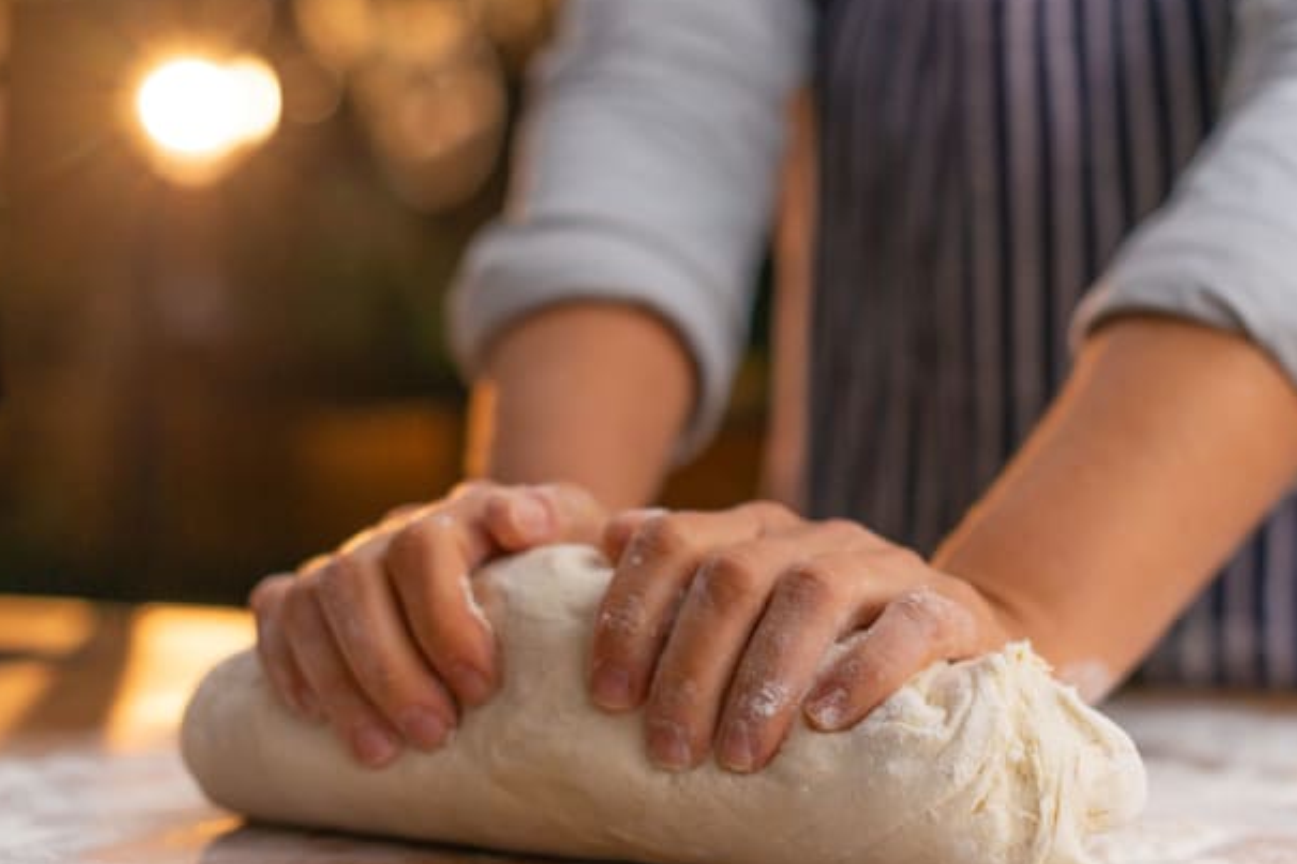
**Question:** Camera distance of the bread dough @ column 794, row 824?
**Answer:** 26.7 inches from the camera.

